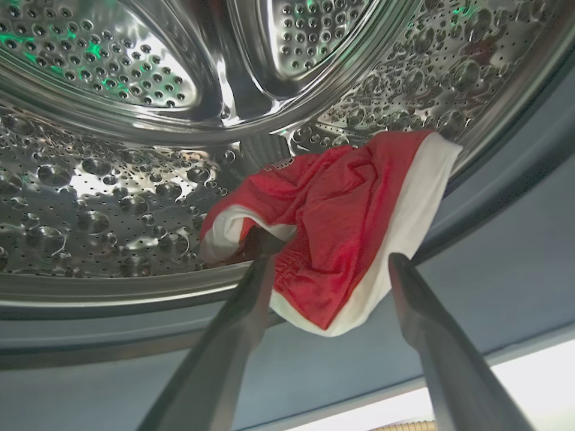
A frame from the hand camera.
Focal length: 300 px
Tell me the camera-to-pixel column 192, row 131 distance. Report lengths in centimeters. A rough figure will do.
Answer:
around 35 centimetres
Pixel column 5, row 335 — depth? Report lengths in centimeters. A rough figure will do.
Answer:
around 13 centimetres
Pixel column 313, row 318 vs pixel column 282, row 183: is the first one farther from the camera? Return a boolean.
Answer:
false
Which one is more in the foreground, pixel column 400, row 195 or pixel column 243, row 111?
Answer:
pixel column 400, row 195
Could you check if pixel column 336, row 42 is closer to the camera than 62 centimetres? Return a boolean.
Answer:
true
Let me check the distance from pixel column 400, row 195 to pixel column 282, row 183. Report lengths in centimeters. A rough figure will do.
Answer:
around 10 centimetres
